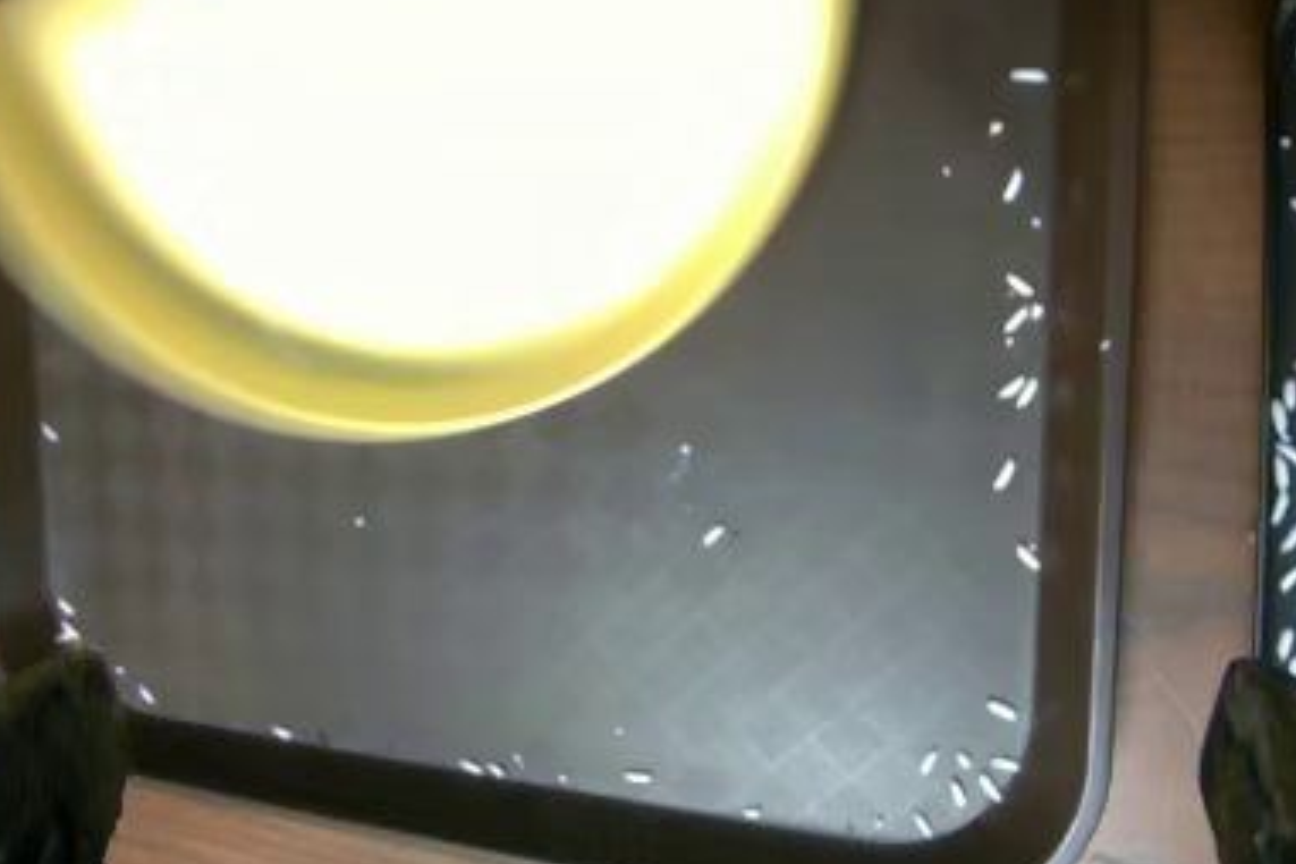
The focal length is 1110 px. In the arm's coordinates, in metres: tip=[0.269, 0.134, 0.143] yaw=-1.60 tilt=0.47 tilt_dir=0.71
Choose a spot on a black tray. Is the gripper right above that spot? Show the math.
Black tray: at (406, 610)
Going straight down, the gripper lands at: (880, 456)
Gap right in the picture ~ -0.118 m
Gap up in the picture ~ -0.048 m
Picture right, in the arm's axes = (cos(yaw), sin(yaw)) = (cos(-1.60), sin(-1.60)) = (-0.029, -1.000)
Picture up, in the arm's axes = (-sin(yaw), cos(yaw)) = (1.000, -0.029)
Move = gap right * picture right + gap up * picture up = -0.118 * (-0.029, -1.000) + (-0.048) * (1.000, -0.029) = (-0.045, 0.119) m
Target = tip + move = (0.269, 0.134) + (-0.045, 0.119) = (0.224, 0.253) m
Length of the move = sqrt((-0.045)**2 + 0.119**2) = 0.127 m
Lined up (within 0.02 m)? 0.127 >= 0.02, so no
